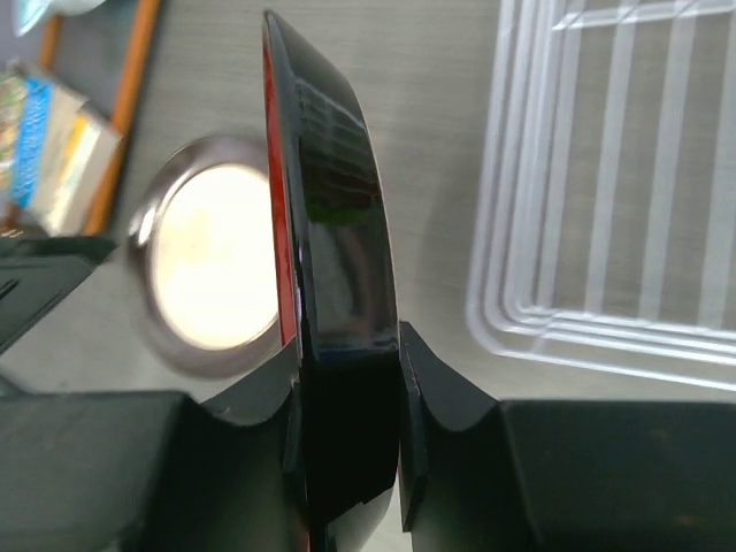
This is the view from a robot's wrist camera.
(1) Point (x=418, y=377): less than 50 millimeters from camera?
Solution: Nope
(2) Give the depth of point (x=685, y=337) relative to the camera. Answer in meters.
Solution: 0.276 meters
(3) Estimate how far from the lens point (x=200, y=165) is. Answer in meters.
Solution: 0.428 meters
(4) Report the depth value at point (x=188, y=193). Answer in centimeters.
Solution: 43.7 centimeters
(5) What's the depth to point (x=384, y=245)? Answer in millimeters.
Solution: 101 millimeters
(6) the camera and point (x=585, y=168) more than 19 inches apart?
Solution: Nope
